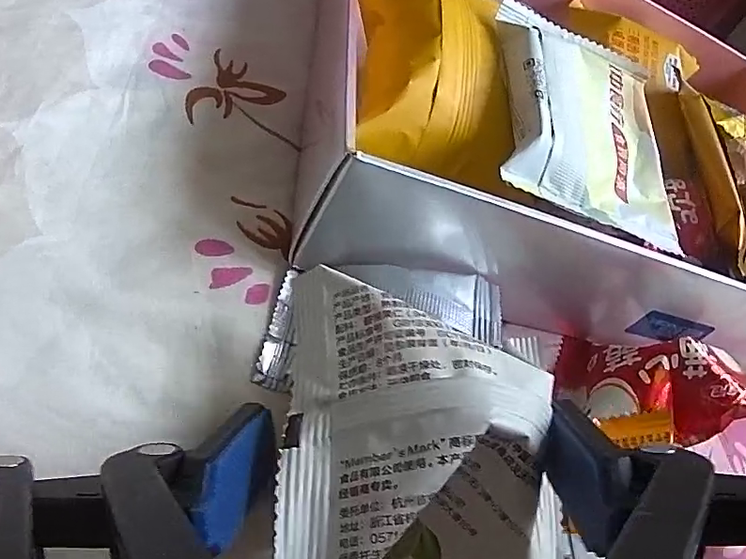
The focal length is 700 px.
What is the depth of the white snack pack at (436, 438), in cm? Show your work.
Physical span ≈ 4.7 cm
Edge pixels: (288, 436), (540, 441)
Span in the image = √((540 − 288)² + (441 − 436)²) = 252 px
Depth = focal length × physical span ÷ span in the image = 700 × 4.7 ÷ 252 = 13.1 cm
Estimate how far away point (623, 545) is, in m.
0.075
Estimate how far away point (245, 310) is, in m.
0.182
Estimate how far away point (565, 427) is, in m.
0.124
